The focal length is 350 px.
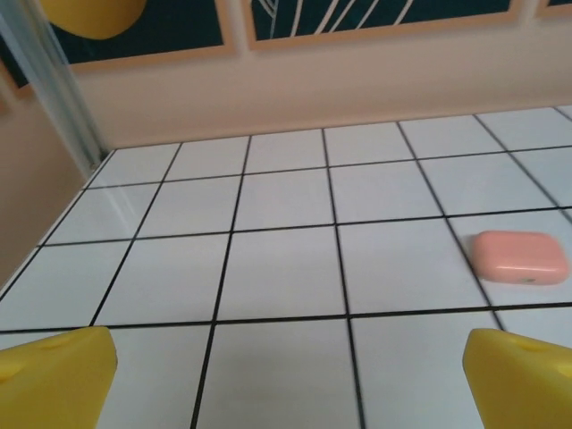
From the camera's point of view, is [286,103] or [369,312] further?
[286,103]

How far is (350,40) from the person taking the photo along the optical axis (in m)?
0.447

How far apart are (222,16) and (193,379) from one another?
0.410m

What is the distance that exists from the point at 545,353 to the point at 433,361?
6.67 inches

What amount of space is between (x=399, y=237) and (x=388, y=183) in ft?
0.268

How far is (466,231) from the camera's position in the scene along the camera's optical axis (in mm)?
304

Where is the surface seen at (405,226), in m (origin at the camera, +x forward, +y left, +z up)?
(0.318, -0.109, -0.009)

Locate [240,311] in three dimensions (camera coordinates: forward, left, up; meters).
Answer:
(0.269, 0.033, -0.072)

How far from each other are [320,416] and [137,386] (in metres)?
0.122

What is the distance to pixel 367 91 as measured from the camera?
48.6cm

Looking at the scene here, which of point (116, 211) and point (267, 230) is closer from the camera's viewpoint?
point (267, 230)

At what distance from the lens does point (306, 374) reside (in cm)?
22.5

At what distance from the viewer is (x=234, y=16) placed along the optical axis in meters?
0.434

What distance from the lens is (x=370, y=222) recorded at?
1.075 feet

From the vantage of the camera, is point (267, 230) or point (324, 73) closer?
point (267, 230)

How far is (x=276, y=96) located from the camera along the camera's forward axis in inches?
19.50

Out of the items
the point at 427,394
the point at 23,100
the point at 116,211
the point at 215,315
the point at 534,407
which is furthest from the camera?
the point at 23,100

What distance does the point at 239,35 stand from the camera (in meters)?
0.448

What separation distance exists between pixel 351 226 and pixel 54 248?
0.297 meters

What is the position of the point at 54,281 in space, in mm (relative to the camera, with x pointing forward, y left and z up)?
(318, 209, -59)

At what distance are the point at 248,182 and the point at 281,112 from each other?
158 millimetres

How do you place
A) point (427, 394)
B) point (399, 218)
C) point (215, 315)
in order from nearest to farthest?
point (427, 394) → point (215, 315) → point (399, 218)

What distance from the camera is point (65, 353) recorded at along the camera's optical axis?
78 mm
